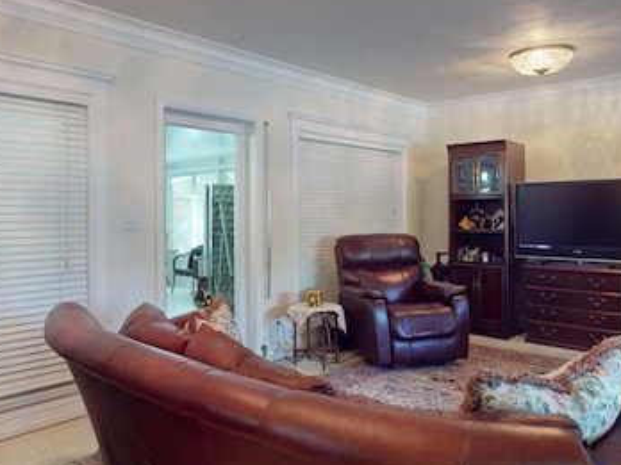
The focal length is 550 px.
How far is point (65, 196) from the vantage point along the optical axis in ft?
10.9

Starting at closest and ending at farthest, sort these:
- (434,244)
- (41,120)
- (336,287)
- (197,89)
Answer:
1. (41,120)
2. (197,89)
3. (336,287)
4. (434,244)

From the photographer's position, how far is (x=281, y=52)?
14.1 ft

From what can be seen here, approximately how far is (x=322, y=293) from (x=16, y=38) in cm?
322

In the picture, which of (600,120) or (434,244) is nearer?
(600,120)

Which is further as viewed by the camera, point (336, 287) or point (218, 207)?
point (336, 287)

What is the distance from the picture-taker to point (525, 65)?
4.21m

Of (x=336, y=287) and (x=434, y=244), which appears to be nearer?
(x=336, y=287)

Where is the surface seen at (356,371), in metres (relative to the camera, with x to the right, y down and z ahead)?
(0.35, 1.10, 4.46)

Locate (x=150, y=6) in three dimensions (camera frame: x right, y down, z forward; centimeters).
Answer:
(-98, -139, 326)

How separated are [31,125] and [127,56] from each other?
0.83 m

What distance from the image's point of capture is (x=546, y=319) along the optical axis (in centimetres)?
539

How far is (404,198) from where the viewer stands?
251 inches

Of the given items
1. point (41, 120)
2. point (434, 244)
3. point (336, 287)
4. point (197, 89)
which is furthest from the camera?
point (434, 244)

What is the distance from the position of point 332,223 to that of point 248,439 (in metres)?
4.14

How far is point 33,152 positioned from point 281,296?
7.93 feet

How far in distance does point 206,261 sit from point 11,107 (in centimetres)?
197

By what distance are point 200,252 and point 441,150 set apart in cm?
338

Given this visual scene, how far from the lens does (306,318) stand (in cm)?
447

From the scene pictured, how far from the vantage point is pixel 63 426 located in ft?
10.7

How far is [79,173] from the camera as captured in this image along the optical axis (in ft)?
11.1

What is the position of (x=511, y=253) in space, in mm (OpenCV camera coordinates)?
(2012, 208, 5745)

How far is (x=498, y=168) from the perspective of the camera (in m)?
5.68
